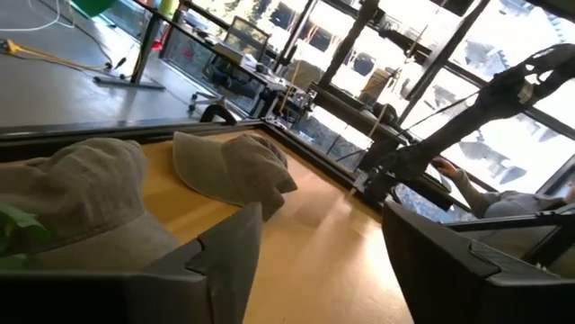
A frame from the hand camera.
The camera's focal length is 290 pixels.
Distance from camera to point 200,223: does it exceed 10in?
Yes.
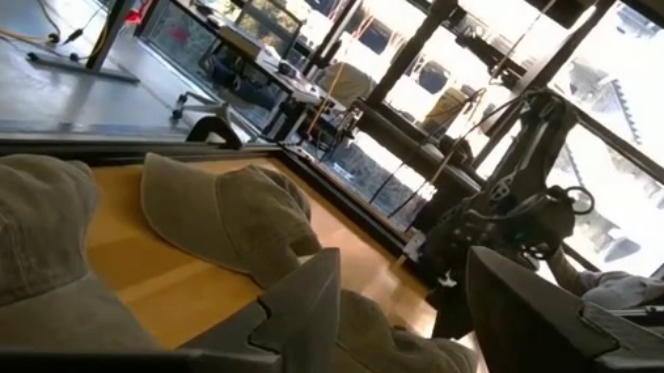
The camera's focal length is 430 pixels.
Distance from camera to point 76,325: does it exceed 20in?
No.
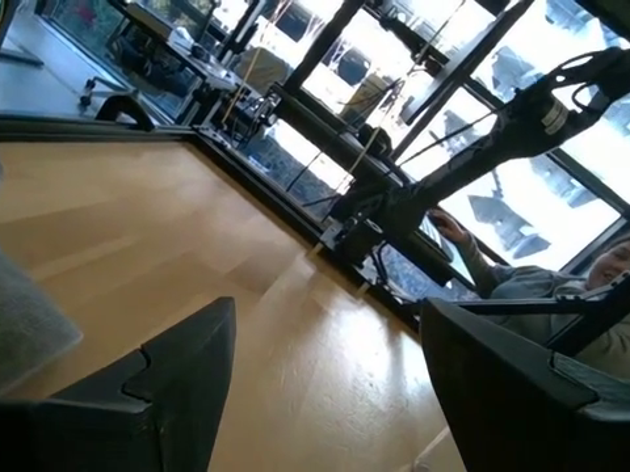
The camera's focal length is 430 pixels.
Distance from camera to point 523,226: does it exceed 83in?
Yes.
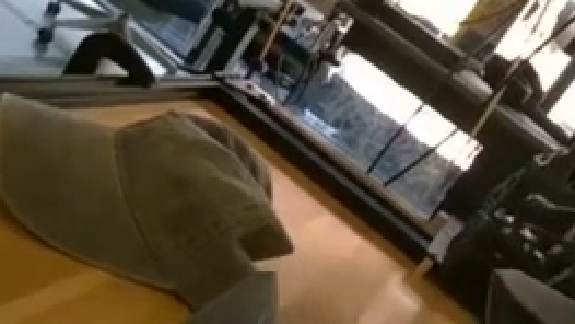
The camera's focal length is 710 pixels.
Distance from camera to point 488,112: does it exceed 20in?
Yes.
